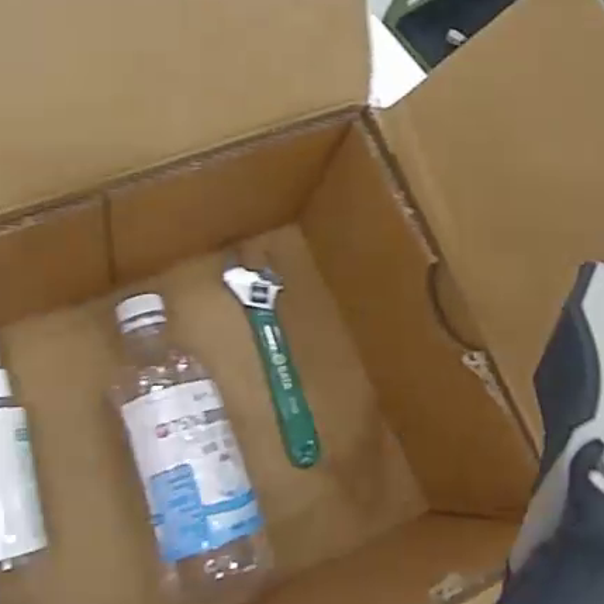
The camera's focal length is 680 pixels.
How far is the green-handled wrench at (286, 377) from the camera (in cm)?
43.2
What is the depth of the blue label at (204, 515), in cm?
36.3
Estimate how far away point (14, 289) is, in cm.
36.2
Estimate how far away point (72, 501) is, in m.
0.399
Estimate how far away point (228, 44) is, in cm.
30.8
